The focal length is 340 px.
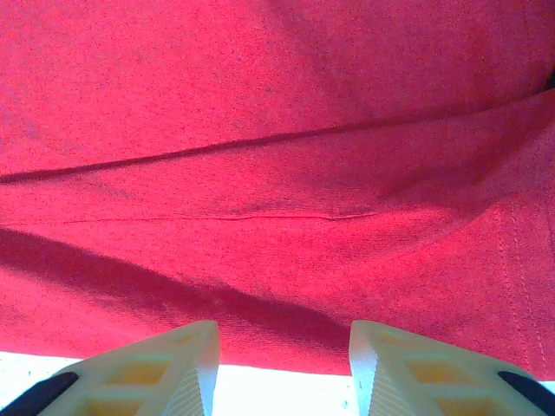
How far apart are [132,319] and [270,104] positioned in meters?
0.15

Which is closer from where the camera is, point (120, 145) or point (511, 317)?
point (511, 317)

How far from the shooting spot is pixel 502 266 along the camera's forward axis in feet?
0.52

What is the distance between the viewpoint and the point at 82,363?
0.07 meters

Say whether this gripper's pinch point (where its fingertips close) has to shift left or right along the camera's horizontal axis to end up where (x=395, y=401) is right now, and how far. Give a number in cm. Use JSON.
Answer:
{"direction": "right", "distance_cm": 1.9}

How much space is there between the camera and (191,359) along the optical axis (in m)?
0.07

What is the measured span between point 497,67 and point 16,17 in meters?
0.27

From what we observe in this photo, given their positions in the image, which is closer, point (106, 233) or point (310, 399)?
point (310, 399)

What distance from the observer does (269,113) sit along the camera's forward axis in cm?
17.9

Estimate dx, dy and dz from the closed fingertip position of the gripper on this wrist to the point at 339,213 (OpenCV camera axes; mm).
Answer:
(29, -34, 80)

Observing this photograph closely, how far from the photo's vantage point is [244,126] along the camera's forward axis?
0.18 meters

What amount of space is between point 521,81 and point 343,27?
0.284 ft

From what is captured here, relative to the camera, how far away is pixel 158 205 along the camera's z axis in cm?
19.3

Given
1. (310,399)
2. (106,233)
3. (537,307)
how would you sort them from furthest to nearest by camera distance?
1. (106,233)
2. (310,399)
3. (537,307)

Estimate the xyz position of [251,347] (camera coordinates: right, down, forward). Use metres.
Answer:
(-0.015, 0.074, 0.184)

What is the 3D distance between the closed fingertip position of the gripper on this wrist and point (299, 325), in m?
0.09

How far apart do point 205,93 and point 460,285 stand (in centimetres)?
16.4

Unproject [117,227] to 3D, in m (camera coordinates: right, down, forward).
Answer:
(-0.095, 0.009, 0.198)

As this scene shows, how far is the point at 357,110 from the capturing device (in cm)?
17.0

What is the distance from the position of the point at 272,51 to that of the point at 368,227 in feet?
0.34

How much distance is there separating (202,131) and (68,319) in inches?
5.59

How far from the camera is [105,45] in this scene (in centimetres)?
19.6

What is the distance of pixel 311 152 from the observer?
0.574 ft

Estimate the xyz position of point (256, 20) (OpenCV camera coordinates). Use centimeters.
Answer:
(-1.2, -10.1, 17.8)

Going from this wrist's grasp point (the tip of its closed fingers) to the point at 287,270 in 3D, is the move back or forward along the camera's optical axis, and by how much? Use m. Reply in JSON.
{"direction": "forward", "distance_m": 0.087}

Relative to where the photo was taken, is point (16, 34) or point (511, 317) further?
point (16, 34)

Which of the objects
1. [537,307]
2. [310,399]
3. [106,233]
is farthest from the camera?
[106,233]
